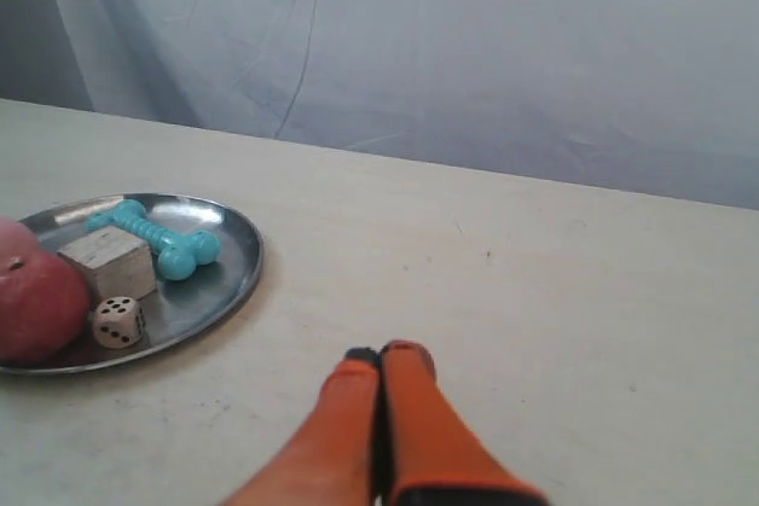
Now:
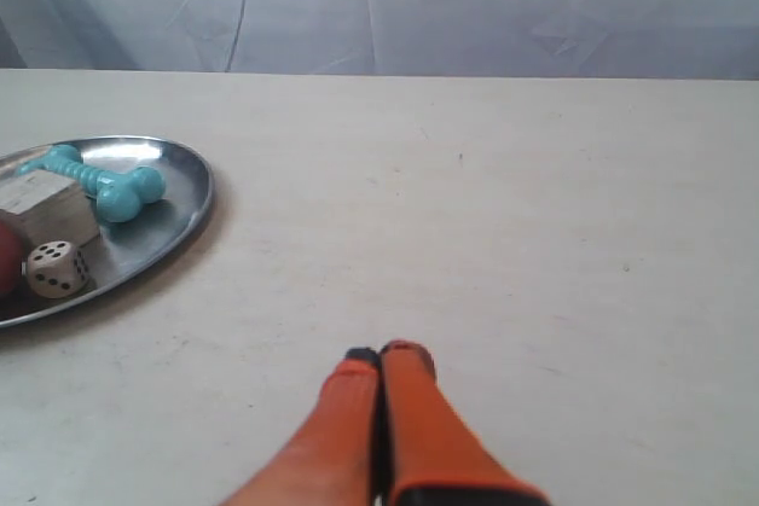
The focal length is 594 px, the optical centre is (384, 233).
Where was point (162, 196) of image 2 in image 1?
[215, 258]
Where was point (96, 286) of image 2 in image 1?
[150, 341]
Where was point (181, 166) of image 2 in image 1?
[237, 234]
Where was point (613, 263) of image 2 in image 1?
[621, 382]
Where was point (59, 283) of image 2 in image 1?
[120, 336]
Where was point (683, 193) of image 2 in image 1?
[692, 319]
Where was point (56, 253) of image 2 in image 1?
[121, 308]
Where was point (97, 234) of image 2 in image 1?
[154, 290]
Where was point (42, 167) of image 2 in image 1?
[112, 220]
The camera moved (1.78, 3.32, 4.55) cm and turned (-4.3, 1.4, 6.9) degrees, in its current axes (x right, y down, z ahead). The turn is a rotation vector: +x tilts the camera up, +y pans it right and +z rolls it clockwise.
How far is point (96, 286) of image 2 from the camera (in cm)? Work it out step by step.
Same point in image 1: (150, 341)
Lens distortion: small
With the camera's turn undone = (150, 341) rotated by (4.3, -1.4, -6.9) degrees = (148, 324)
Disparity in x = 148 - 96 = 52 px
Pixels from centre = 148 - 384 = -236 px
Depth = (focal length × move right - pixels from centre × move ahead) / disparity = (594 × 1.78 - (-236) × 4.55) / 52 = (1057.32 - (-1073.8)) / 52 = 2131.12 / 52 = 41.0 cm
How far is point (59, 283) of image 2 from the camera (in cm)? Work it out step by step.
Same point in image 1: (120, 336)
Lens distortion: small
With the camera's turn undone = (120, 336) rotated by (4.3, -1.4, -6.9) degrees = (117, 323)
Disparity in x = 117 - 59 = 58 px
Pixels from centre = 117 - 384 = -267 px
Depth = (focal length × move right - pixels from centre × move ahead) / disparity = (594 × 1.78 - (-267) × 4.55) / 58 = (1057.32 - (-1214.85)) / 58 = 2272.17 / 58 = 39.2 cm
